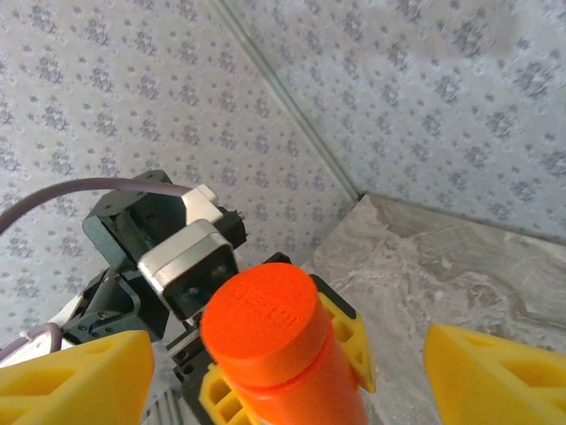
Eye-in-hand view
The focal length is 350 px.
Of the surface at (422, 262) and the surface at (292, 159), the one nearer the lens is the surface at (422, 262).
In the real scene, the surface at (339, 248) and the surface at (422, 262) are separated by 23.0 cm, point to point.
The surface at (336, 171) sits 96.5 cm from the camera.
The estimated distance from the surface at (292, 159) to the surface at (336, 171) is 13.9 cm.
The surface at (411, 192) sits 79.4 cm from the camera.
